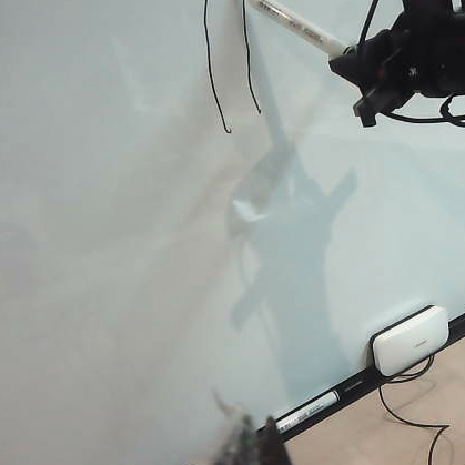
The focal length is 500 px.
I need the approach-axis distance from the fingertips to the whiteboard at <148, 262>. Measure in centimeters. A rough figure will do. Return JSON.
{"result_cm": 37}
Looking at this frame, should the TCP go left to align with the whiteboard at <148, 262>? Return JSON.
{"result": true}
